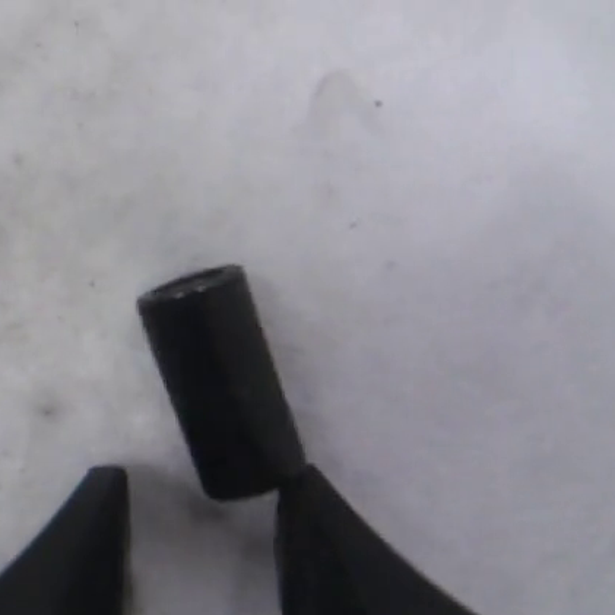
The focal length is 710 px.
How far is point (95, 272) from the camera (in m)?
0.119
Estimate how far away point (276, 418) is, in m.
0.112
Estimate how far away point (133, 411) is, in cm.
12.3
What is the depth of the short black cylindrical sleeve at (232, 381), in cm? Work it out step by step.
True span ≈ 1.7 cm
Edges: (171, 402), (273, 368)
Span in the image = √((273 - 171)² + (402 - 368)²) = 108 px
Distance from the camera = focal length · true span / span in the image = 710 · 1.7 / 108 = 11.2 cm
